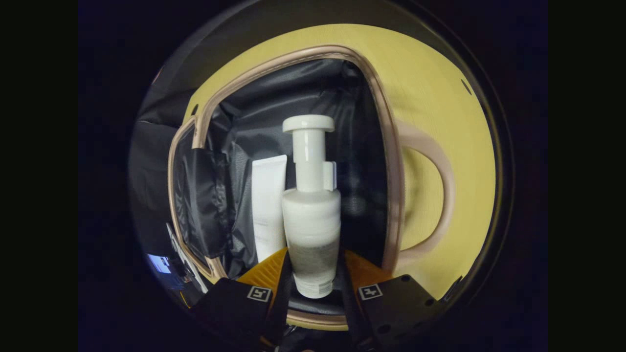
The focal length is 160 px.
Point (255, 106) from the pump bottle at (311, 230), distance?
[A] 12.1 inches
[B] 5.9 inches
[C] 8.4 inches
[C] 8.4 inches
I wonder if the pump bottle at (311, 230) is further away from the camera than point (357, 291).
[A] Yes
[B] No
[A] Yes
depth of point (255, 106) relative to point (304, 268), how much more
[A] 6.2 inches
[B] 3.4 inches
[B] 3.4 inches
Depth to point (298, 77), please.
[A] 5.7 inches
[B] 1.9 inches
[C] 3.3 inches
[A] 5.7 inches
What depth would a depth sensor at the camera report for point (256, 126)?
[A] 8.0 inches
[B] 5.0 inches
[A] 8.0 inches
